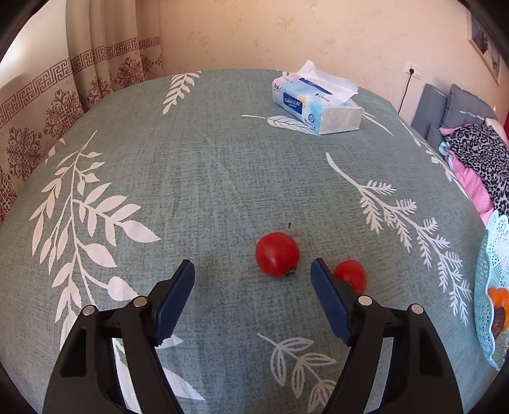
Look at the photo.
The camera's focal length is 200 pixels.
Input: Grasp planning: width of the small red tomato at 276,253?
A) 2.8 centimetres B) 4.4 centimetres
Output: A)
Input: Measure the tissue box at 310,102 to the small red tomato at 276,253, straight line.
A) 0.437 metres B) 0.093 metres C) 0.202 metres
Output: C)
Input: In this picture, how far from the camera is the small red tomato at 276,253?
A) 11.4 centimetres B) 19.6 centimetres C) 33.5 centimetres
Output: A)
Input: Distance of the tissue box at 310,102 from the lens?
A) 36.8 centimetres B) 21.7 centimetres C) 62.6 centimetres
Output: B)
